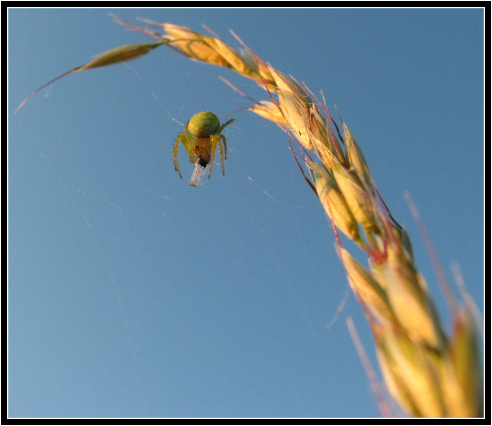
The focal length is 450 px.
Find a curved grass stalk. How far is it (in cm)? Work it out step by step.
Pixel: (362, 221)
Endpoints: (151, 21), (479, 416)
Apparent size = √((479 − 151)² + (416 − 21)²) = 513 px
Real size ≈ 5.5 cm
Depth = focal length × real size ÷ apparent size = 450 × 5.5 ÷ 513 = 4.8 cm
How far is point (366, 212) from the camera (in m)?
0.052
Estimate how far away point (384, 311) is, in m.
0.047
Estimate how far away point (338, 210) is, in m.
0.053
